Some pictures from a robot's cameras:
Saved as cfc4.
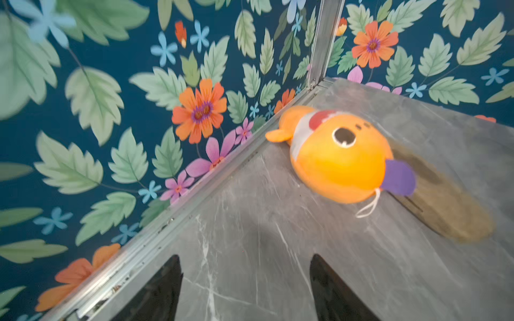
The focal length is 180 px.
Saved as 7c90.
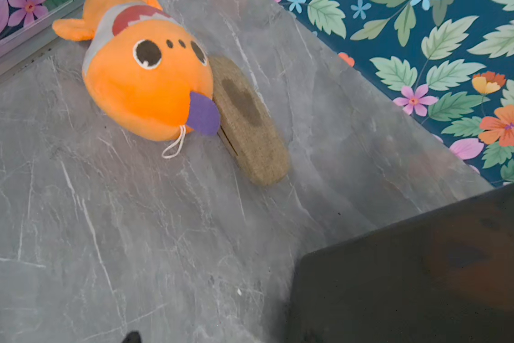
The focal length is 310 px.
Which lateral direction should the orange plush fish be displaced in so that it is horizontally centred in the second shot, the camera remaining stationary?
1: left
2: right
2
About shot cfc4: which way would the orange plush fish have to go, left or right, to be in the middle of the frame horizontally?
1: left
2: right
1
